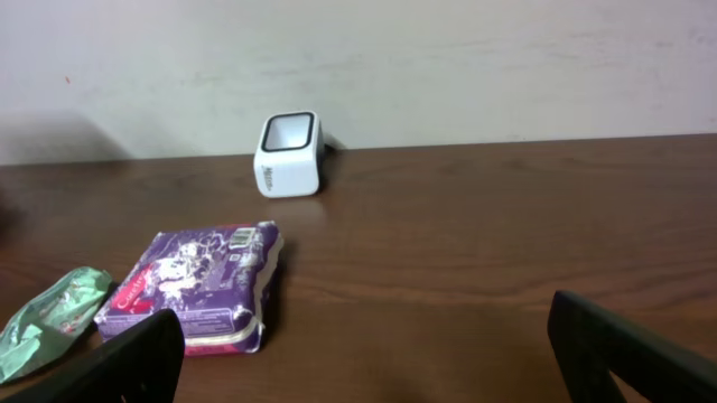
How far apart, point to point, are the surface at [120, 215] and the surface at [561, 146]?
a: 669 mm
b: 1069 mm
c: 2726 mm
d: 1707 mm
a: 669 mm
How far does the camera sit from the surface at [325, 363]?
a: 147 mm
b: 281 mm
b: 281 mm
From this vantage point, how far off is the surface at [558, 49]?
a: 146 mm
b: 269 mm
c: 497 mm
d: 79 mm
c: 497 mm
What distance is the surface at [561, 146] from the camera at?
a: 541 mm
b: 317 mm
a: 541 mm
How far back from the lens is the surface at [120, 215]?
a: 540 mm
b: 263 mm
a: 540 mm
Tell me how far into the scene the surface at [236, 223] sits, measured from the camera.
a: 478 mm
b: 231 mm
a: 478 mm
